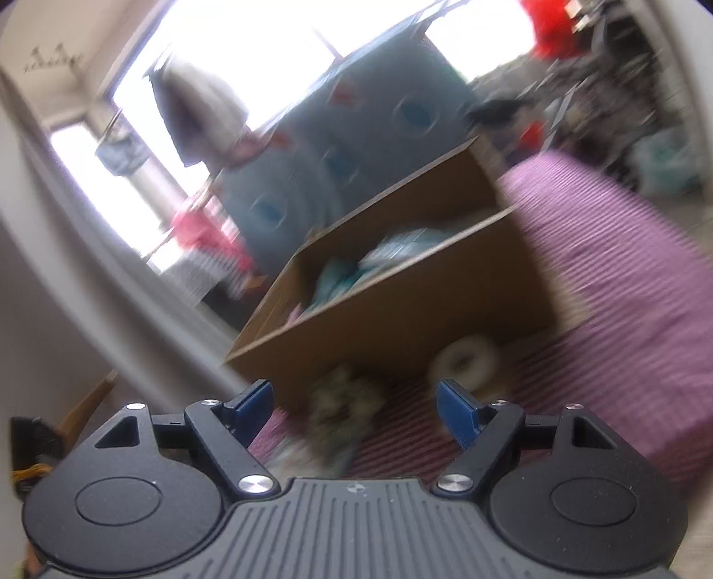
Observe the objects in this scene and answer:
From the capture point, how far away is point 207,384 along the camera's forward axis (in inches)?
45.34

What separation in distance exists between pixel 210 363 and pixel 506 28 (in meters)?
2.050

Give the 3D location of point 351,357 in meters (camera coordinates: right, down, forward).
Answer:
(-0.004, 0.061, 0.307)

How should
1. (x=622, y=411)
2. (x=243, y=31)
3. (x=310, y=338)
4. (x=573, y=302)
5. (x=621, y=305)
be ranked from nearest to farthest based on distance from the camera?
(x=622, y=411) → (x=621, y=305) → (x=573, y=302) → (x=310, y=338) → (x=243, y=31)

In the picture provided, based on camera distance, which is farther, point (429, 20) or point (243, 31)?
point (243, 31)

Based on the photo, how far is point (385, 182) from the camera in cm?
174.8

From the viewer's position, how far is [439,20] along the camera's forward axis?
1.270 meters

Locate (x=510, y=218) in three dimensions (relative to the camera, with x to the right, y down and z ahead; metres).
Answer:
(0.101, -0.048, 0.207)

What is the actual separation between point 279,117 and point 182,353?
1269 millimetres

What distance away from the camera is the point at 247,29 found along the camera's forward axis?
59.95 inches

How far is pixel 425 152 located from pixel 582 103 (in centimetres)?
92.1

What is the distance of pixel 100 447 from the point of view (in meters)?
0.059

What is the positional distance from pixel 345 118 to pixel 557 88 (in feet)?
3.402

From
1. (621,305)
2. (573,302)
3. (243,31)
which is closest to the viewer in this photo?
(621,305)

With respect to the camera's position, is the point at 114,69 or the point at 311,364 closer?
the point at 311,364

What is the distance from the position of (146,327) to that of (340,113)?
133.5cm

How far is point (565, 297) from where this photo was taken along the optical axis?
0.259 metres

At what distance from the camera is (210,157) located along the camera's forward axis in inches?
52.29

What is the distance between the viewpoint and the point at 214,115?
1.184 meters

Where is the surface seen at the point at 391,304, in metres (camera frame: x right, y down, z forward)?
(0.027, 0.011, 0.265)

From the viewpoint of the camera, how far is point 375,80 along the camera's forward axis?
147.1 cm

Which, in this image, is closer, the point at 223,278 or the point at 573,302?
the point at 573,302

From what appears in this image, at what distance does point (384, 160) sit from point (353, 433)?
5.313 feet
